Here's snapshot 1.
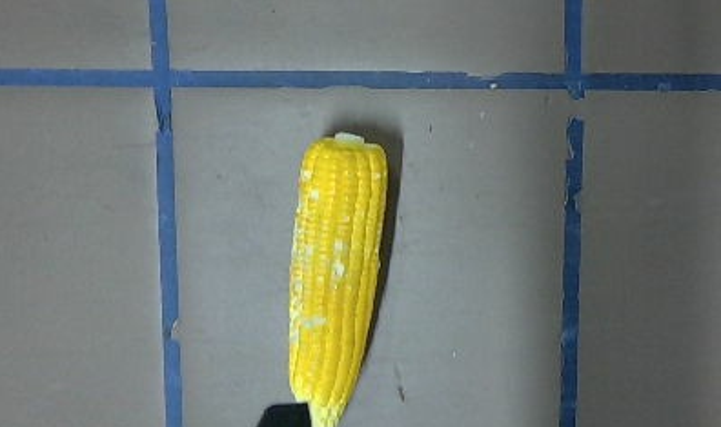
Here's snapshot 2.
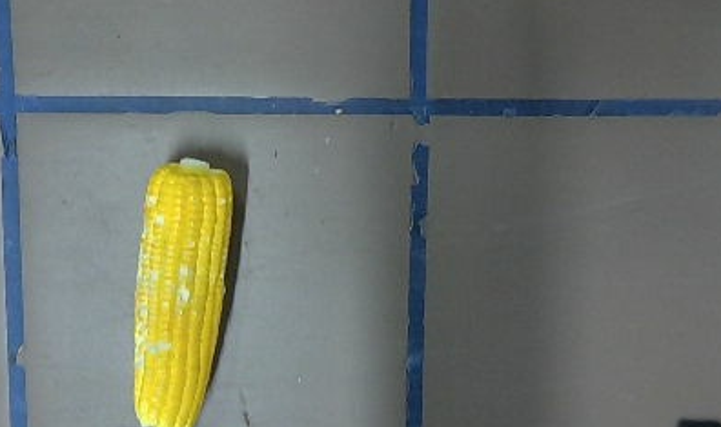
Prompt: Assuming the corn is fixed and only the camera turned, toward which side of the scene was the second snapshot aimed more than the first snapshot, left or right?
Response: right

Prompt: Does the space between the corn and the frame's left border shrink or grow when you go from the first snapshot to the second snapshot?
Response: shrink

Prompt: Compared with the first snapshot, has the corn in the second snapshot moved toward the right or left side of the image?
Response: left

